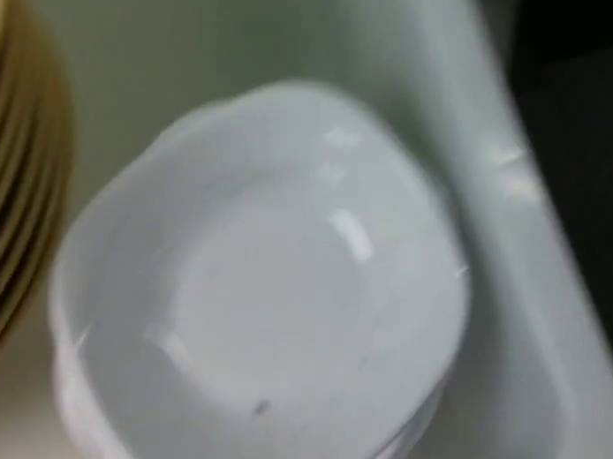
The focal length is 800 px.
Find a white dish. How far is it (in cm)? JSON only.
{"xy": [259, 298], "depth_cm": 28.5}
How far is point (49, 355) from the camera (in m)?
0.38
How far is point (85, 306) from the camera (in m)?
0.26
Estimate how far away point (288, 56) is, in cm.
42.8
